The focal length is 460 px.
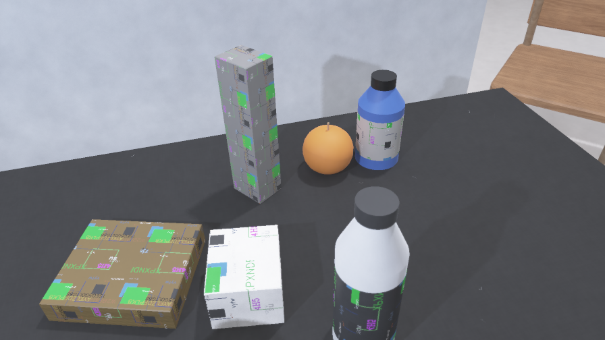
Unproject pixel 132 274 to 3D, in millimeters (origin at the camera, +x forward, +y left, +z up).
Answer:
(440, 161, -99)

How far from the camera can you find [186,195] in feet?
1.864

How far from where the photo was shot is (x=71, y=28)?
2.077ft

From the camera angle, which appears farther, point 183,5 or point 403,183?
point 183,5

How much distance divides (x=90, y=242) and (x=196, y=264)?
0.109 meters

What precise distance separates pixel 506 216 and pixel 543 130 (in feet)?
0.679

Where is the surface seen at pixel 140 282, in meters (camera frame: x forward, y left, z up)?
(0.433, 0.151, -0.105)

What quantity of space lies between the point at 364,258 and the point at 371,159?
0.927 feet

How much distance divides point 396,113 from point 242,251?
25.3 cm

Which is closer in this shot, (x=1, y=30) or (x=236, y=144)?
(x=236, y=144)

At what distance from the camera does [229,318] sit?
0.414m

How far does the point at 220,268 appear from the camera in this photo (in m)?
0.411

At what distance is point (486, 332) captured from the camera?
41.3 centimetres

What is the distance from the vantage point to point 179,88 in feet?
2.384

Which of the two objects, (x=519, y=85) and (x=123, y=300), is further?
(x=519, y=85)

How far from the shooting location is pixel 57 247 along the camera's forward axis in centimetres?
50.5

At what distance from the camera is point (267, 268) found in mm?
409
